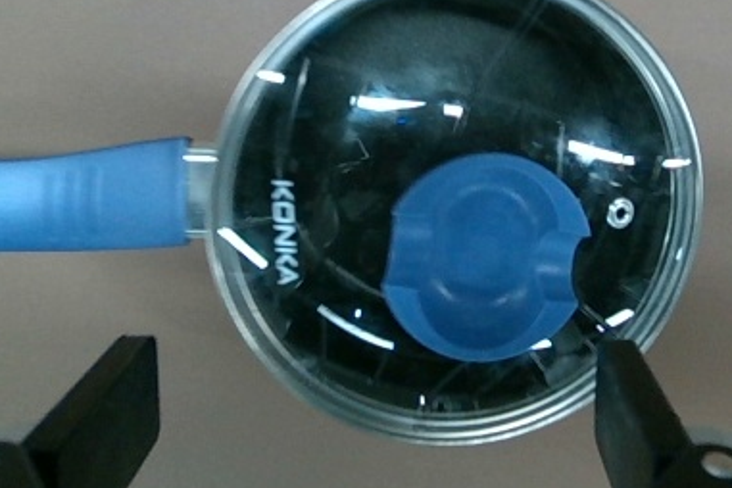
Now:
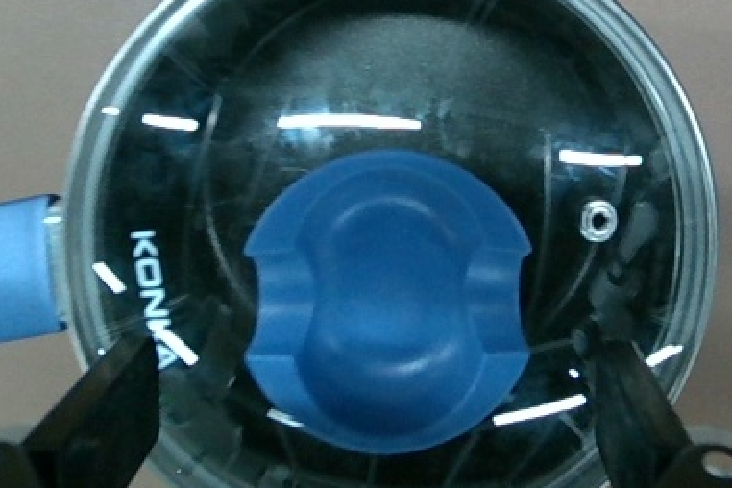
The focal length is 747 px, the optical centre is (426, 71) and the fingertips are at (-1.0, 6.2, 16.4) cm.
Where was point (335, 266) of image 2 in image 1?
[448, 228]
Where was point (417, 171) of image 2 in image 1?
[517, 169]
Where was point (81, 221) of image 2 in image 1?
[228, 165]
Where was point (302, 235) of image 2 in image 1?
[432, 205]
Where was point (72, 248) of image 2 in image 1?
[217, 185]
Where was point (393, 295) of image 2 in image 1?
[485, 253]
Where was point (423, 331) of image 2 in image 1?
[503, 280]
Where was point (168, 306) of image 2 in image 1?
[295, 239]
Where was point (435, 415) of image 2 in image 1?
[507, 339]
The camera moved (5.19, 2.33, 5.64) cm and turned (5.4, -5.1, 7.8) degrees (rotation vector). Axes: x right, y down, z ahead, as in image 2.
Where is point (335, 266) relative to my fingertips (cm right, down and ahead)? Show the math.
Match in image 1: (448, 228)
Lens distortion: small
Corrected for the turn = (448, 228) rotated by (-5.4, 5.1, -7.8) degrees = (543, 295)
Parallax in x = 543 - 335 = 208 px
Pixels from centre = 543 - 426 = 117 px
Depth = (focal length * move right - pixels from centre * move ahead) / parallax = (747 * 5.19 - 117 * 5.64) / 208 = (3876.93 - 659.88) / 208 = 3217.05 / 208 = 15.5 cm
Right of the camera = (x - centre x) * depth / focal length = (335 - 426) * 15.5 / 747 = -1.9 cm
Down from the camera = (y - centre y) * depth / focal length = (266 - 71) * 15.5 / 747 = 4.0 cm
Offset = (right, down, depth) - fingertips = (-1.9, 4.0, 15.5) - (-1.0, 6.2, 16.4) = (-0.9, -2.2, -0.9) cm
If I closed now, would that point be between the fingertips? no
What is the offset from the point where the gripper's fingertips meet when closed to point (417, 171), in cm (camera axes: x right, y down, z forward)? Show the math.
Match in image 1: (517, 169)
Lens distortion: small
Corrected for the turn = (517, 169) rotated by (-5.4, 5.1, -7.8) degrees = (605, 225)
Parallax in x = 605 - 417 = 188 px
Pixels from centre = 605 - 426 = 179 px
Depth = (focal length * move right - pixels from centre * move ahead) / parallax = (747 * 5.19 - 179 * 5.64) / 188 = (3876.93 - 1009.56) / 188 = 2867.37 / 188 = 15.3 cm
Right of the camera = (x - centre x) * depth / focal length = (417 - 426) * 15.3 / 747 = -0.2 cm
Down from the camera = (y - centre y) * depth / focal length = (171 - 71) * 15.3 / 747 = 2.0 cm
Offset = (right, down, depth) - fingertips = (-0.2, 2.0, 15.3) - (-1.0, 6.2, 16.4) = (0.8, -4.2, -1.1) cm
If I closed now, would that point be between the fingertips? no
